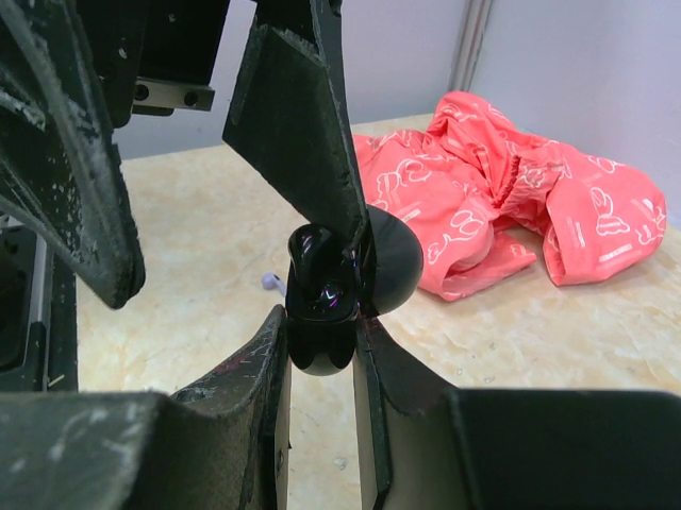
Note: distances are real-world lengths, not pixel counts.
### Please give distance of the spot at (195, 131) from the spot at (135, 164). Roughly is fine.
13cm

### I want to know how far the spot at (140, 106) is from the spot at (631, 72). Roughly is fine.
65cm

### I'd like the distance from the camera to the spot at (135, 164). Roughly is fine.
59cm

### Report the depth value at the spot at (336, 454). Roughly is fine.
30cm

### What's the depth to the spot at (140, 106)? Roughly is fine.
15cm

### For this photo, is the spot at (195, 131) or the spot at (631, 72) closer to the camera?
the spot at (631, 72)

